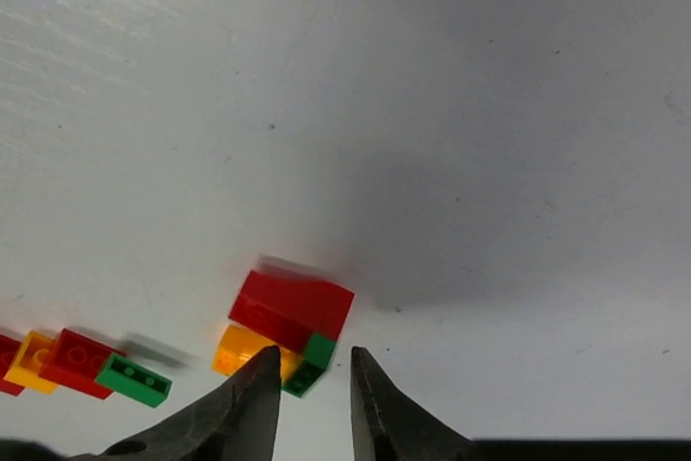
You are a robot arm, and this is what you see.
Ignore everything else; how wide is the green brick seen at (125, 376)? No need to be exact.

Something like 1 cm.

What distance separates the small green lego seen at (317, 356) from the camera? No need to be exact.

The depth is 14 cm.

